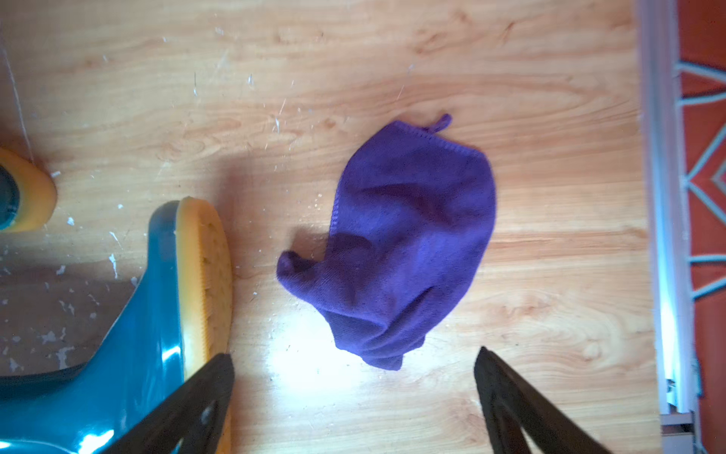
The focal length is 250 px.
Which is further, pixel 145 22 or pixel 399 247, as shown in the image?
pixel 145 22

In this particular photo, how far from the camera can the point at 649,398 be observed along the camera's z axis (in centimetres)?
21.9

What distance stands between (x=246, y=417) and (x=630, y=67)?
442mm

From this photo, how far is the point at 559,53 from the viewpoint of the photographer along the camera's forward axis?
0.705 feet

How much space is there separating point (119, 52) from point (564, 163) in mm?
406

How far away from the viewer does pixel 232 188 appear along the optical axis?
23.0 cm

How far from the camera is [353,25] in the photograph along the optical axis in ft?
0.726

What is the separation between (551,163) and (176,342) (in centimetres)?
30.0

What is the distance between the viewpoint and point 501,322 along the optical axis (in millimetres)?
223

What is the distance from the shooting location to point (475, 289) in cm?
22.4

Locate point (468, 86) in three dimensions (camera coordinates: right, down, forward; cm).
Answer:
(9.6, -11.1, 21.9)

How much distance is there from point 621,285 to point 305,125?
302 millimetres

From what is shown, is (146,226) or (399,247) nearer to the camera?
(399,247)

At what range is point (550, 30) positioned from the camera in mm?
215

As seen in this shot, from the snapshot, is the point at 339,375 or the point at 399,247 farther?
the point at 339,375

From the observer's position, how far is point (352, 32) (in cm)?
22.1

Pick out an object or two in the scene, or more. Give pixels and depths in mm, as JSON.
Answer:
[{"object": "crumpled deep-purple fabric cloth", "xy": [408, 244], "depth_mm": 202}]

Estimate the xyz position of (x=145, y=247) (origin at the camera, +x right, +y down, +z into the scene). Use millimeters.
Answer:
(-196, 20, 235)
